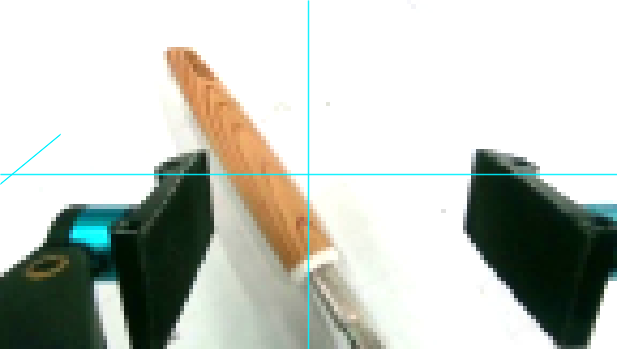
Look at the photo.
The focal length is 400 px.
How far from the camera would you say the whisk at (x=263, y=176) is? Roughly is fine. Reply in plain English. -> Judging by eye, the whisk at (x=263, y=176) is 0.14 metres from the camera.
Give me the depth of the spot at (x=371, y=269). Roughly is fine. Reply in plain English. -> Along the camera's viewing axis, the spot at (x=371, y=269) is 0.15 metres out.
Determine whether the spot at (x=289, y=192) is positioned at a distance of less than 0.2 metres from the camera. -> yes
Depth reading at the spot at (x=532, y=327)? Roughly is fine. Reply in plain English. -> Seen from the camera, the spot at (x=532, y=327) lies at a depth of 0.14 metres.
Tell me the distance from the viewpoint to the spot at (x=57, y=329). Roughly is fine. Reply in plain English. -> The spot at (x=57, y=329) lies at roughly 0.05 metres from the camera.
